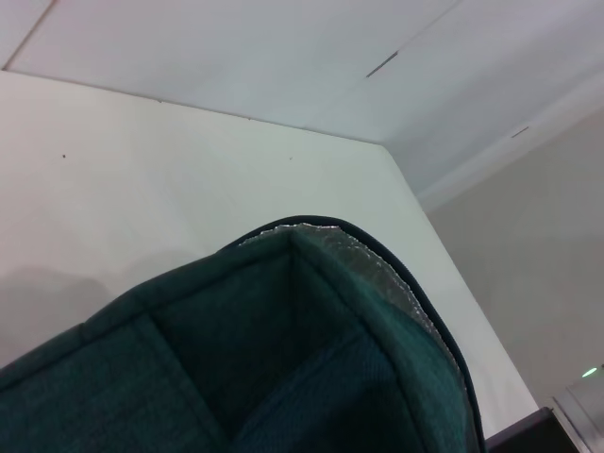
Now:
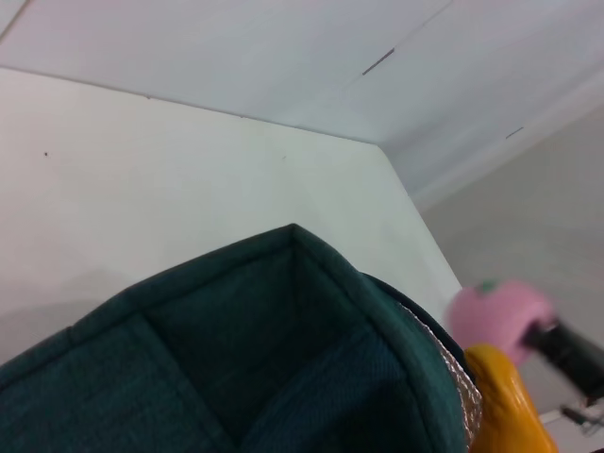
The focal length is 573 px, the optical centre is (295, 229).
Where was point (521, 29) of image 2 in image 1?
[523, 31]
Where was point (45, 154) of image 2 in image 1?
[63, 156]
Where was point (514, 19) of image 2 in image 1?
[517, 21]
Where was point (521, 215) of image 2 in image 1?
[526, 215]
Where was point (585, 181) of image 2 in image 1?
[589, 181]
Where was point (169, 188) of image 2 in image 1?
[180, 188]
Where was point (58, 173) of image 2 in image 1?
[76, 173]
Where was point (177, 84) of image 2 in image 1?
[188, 87]
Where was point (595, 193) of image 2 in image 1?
[600, 193]
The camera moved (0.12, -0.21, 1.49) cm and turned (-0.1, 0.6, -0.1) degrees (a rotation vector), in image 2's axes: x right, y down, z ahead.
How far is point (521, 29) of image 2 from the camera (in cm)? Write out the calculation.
In image 1: (523, 31)
Lens distortion: small
Without the rotation = (523, 31) rotated by (0.1, -0.6, 0.1) degrees = (517, 31)
Shift in x = 517 − 521 = -4 px, too small to triangulate
Estimated depth ≈ 70.2 cm
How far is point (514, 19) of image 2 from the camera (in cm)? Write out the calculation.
In image 1: (517, 21)
Lens distortion: small
Without the rotation = (517, 21) rotated by (0.1, -0.6, 0.1) degrees = (511, 21)
Shift in x = 511 − 514 = -3 px, too small to triangulate
Estimated depth ≈ 66.3 cm
